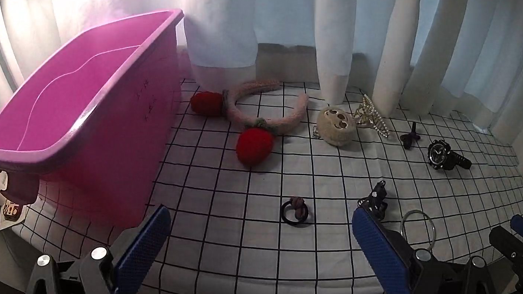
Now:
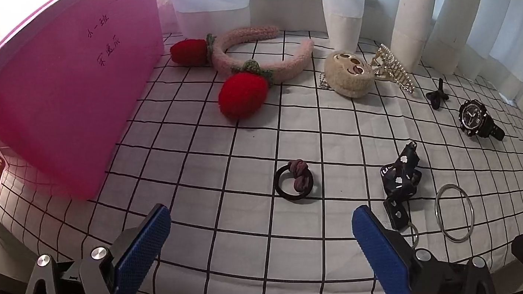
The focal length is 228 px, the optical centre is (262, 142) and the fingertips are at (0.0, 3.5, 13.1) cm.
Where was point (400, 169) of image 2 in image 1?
[371, 201]
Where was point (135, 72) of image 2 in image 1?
[162, 119]
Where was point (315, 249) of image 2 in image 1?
[310, 258]
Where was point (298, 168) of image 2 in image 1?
[297, 203]
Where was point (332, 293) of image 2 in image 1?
[323, 288]
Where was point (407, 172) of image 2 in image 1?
[376, 204]
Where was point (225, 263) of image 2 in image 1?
[248, 269]
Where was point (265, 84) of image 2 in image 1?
[271, 137]
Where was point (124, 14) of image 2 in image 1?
[154, 69]
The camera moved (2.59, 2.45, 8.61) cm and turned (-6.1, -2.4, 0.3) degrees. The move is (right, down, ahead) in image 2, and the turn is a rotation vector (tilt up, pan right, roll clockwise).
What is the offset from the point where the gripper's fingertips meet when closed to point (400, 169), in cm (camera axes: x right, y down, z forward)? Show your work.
In image 1: (371, 201)
Lens distortion: too large to triangulate
Depth ≈ 19.1 cm
Right of the camera ≈ 13.5 cm
Down from the camera ≈ 2.6 cm
From the fingertips = (right, down, depth) - fingertips = (13.5, 2.6, 19.1) - (0.0, 3.5, 13.1) = (13.5, -0.9, 6.0) cm
If I closed now, would that point be between the fingertips? no
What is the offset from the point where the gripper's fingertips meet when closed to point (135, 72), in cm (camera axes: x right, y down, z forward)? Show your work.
In image 1: (162, 119)
Lens distortion: too large to triangulate
Depth ≈ 26.6 cm
Right of the camera ≈ -17.3 cm
Down from the camera ≈ -9.6 cm
From the fingertips = (right, down, depth) - fingertips = (-17.3, -9.6, 26.6) - (0.0, 3.5, 13.1) = (-17.3, -13.1, 13.5) cm
If I closed now, would that point be between the fingertips? no
